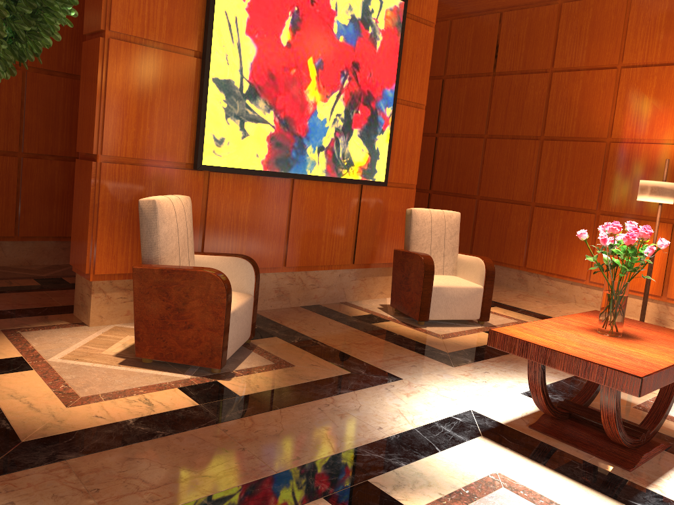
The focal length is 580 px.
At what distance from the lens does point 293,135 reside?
4.74 meters

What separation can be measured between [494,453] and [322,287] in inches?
110

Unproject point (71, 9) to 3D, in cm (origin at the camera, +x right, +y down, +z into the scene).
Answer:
(-63, -52, 138)

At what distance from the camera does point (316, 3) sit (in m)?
4.70

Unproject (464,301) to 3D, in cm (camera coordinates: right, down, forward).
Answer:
(110, 63, 504)

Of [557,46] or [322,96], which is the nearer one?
[322,96]

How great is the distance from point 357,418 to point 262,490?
2.73ft

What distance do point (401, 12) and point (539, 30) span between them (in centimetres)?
255

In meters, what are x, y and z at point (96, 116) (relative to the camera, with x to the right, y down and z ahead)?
(-1.57, -0.74, 3.80)

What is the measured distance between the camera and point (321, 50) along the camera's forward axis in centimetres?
481

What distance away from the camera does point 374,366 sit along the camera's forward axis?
12.4ft

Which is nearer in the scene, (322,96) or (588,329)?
(588,329)

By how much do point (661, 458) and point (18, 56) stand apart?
3.15 meters

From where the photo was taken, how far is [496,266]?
7.51 m

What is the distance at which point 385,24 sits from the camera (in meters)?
5.23

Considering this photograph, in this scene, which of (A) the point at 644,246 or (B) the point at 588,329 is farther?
(B) the point at 588,329

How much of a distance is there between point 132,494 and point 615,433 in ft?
6.83

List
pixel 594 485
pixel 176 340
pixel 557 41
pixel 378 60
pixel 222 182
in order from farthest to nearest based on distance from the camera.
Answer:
pixel 557 41 > pixel 378 60 > pixel 222 182 > pixel 176 340 > pixel 594 485

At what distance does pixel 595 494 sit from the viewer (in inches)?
95.8

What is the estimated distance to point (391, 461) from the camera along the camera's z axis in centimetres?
253

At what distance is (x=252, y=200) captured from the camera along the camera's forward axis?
4645mm

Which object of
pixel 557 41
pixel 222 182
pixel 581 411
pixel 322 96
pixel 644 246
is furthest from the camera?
pixel 557 41

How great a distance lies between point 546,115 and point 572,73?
54 centimetres
